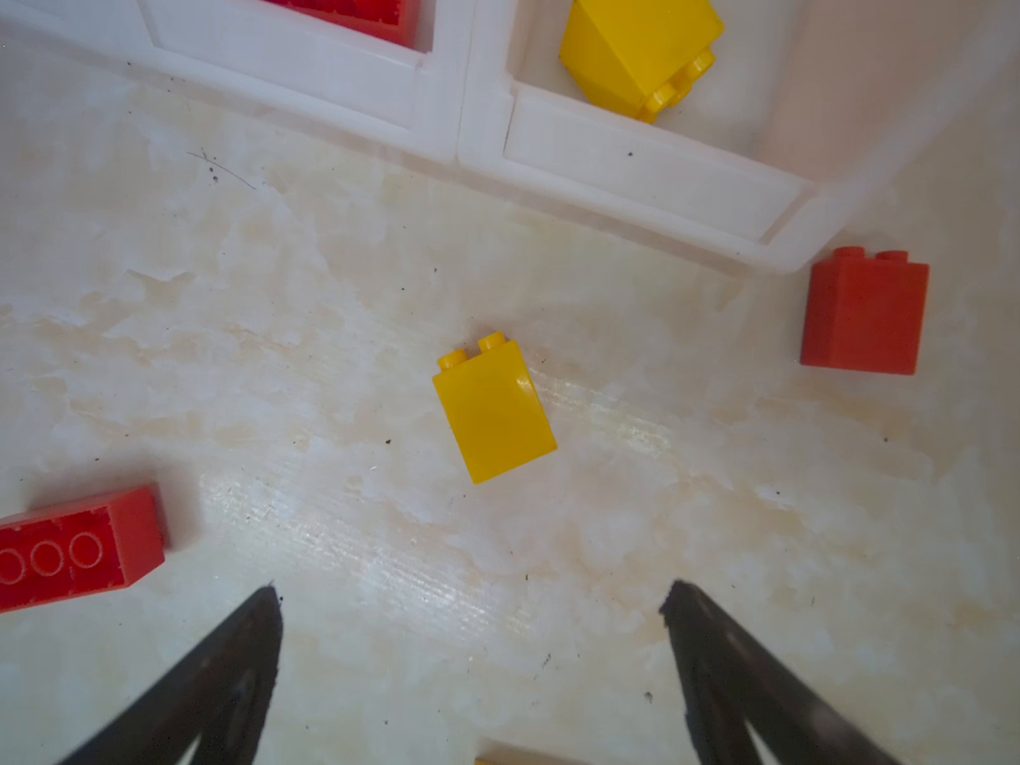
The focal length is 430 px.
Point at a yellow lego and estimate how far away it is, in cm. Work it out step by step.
Position in the image: (487, 391)
Edges: (473, 358), (516, 467)
Apparent size = sqrt((516 - 473)^2 + (467 - 358)^2) = 117 px
True size: about 3.8 cm
Distance = focal length * true size / apparent size = 430 * 3.8 / 117 = 14.0 cm
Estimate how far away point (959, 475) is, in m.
0.174
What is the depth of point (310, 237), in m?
0.178
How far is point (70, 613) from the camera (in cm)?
19.0
